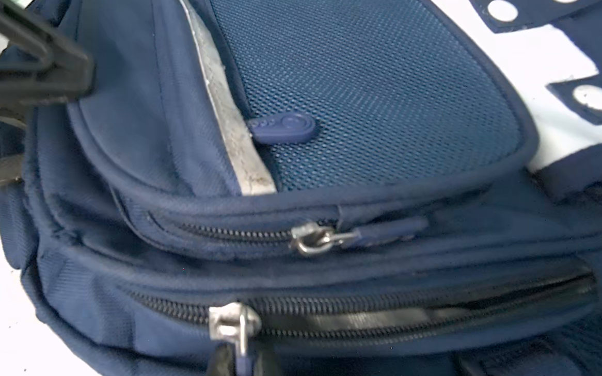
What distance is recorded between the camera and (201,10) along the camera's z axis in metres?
0.149

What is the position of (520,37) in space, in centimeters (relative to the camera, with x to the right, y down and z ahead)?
(9.3, -6.2, 16.7)

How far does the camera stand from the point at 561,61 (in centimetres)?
16.1

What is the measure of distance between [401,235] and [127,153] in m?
0.089

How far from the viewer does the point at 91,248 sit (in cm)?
10.0

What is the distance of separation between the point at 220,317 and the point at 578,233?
11.9 centimetres

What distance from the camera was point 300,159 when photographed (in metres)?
0.111

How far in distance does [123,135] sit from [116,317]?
5.7cm

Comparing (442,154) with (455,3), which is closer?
(442,154)

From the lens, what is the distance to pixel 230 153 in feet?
0.343

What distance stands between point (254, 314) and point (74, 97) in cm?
9.6

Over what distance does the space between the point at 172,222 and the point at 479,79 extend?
0.119 m

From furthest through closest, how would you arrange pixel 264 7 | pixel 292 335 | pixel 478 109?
pixel 264 7, pixel 478 109, pixel 292 335

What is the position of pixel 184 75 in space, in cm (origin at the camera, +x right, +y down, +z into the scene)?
(-4.3, -3.9, 12.0)

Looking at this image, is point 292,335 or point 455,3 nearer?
point 292,335

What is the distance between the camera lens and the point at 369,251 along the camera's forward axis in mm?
111

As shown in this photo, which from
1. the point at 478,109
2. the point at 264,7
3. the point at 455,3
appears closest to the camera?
the point at 478,109

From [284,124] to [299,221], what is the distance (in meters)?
0.031

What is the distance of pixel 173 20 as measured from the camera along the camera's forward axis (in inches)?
5.39

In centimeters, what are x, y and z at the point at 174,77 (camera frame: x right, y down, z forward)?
(-4.7, -3.9, 12.3)

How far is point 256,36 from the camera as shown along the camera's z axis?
5.60 inches

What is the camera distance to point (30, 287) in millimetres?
120

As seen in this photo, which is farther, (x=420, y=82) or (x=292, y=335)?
(x=420, y=82)
